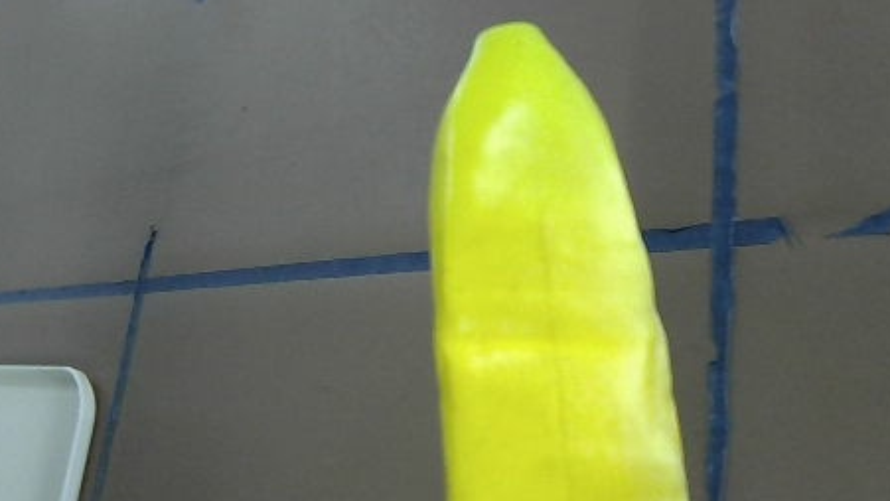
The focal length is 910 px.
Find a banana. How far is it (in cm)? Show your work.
Location: (553, 411)
Edge pixels: (439, 378), (669, 359)
Size in pixels = sqrt((669 - 439)^2 + (378 - 359)^2) = 231 px
Physical size ≈ 3.2 cm
Distance from the camera = focal length * physical size / size in pixels = 910 * 3.2 / 231 = 12.6 cm
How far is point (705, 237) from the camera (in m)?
0.351
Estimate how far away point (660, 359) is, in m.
0.127
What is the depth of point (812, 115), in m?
0.340
